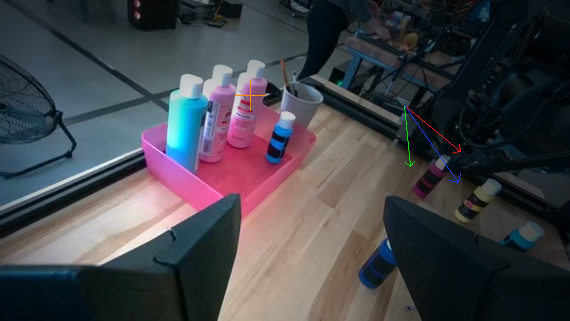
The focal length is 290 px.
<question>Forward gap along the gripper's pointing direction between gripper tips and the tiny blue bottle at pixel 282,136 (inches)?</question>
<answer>15.9 inches</answer>
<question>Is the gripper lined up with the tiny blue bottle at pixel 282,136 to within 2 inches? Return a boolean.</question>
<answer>false</answer>
